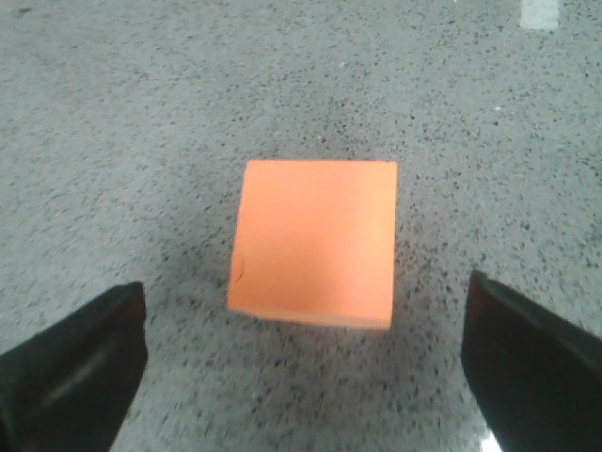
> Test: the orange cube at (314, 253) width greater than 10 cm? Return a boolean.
false
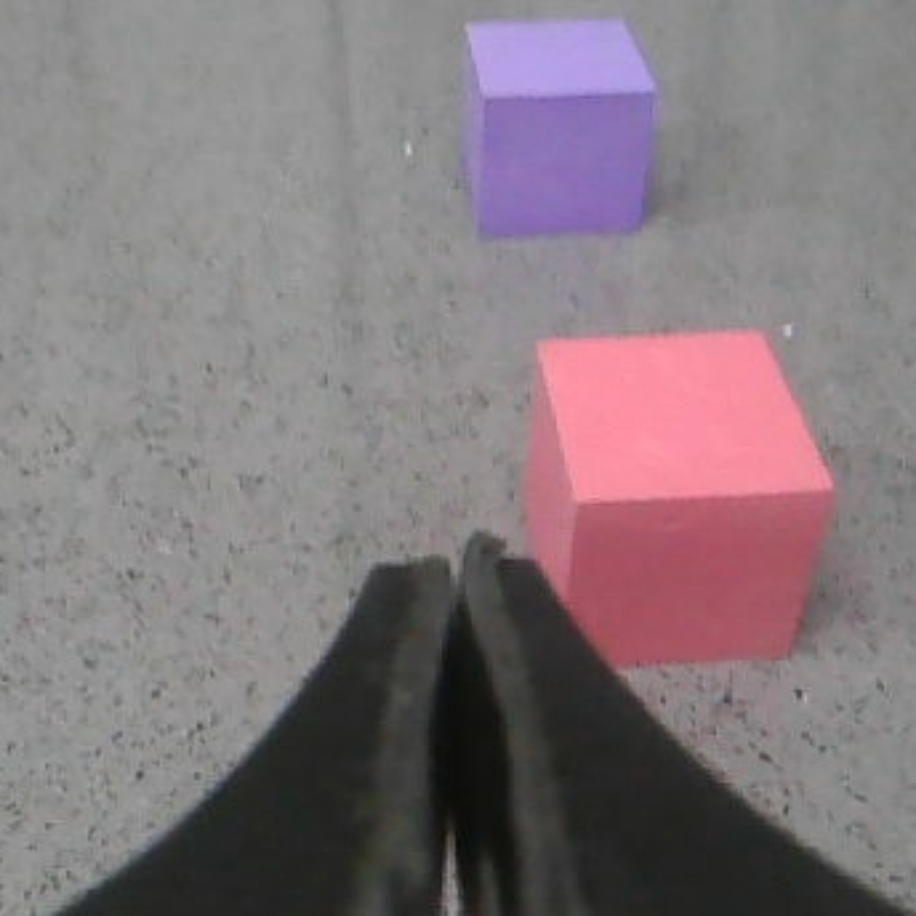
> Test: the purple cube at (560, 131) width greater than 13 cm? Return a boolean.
false
